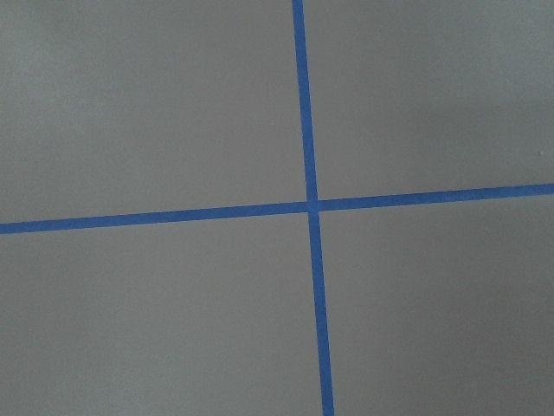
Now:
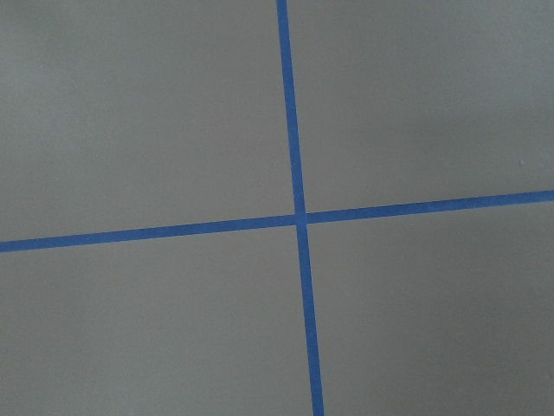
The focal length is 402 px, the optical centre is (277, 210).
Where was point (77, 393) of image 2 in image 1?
[112, 312]
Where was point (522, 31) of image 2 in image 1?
out of view
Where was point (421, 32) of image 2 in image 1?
out of view
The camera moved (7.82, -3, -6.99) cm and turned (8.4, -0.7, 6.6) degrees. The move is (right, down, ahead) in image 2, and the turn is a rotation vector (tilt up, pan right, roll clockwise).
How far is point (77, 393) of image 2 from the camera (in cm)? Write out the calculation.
Same point in image 1: (112, 312)
Lens distortion: small
With the camera's turn undone = (112, 312) rotated by (-8.4, 0.7, -6.6) degrees = (126, 396)
Shift in x = 126 - 77 = 49 px
Pixels from centre = 126 - 277 = -151 px
Depth = (focal length * move right - pixels from centre * move ahead) / shift = (402 * 7.82 - (-151) * (-6.99)) / 49 = (3143.64 - 1055.49) / 49 = 2088.15 / 49 = 42.6 cm
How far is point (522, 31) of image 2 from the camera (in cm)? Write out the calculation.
Same point in image 1: out of view, so can't triangulate
Depth by eye ~ 45.8 cm
